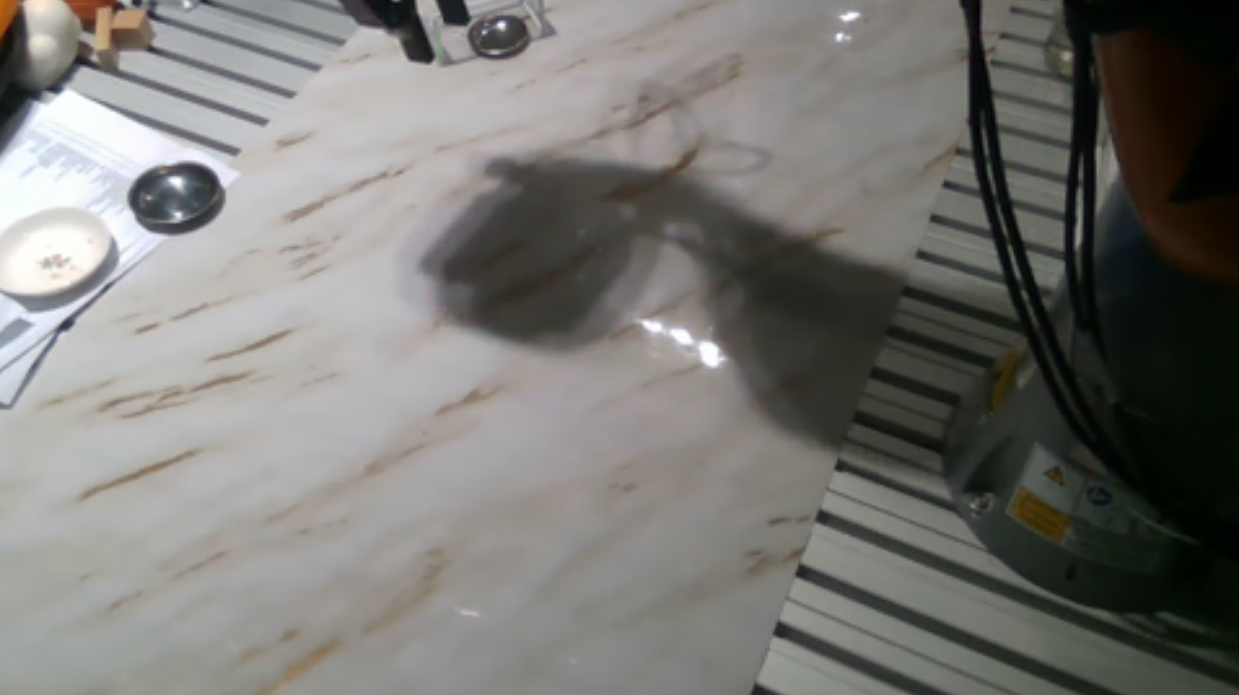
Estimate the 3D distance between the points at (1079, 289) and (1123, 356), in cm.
4.7
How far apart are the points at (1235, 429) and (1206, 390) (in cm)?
3.1
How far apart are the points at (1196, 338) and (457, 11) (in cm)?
52.2
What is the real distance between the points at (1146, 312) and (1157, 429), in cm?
6.6
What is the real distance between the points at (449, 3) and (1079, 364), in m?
0.484
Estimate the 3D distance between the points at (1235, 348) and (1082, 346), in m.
0.077
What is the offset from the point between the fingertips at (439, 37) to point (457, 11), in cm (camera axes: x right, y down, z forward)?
1.2, -2.0, 0.6
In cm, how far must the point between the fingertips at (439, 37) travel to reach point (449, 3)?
2.6
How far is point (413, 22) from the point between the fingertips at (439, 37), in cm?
4.5
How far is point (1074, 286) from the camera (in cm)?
69.7
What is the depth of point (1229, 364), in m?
0.652
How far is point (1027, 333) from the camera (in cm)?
72.8
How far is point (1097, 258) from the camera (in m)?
0.690
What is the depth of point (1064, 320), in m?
0.697
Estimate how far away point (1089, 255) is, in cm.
69.4
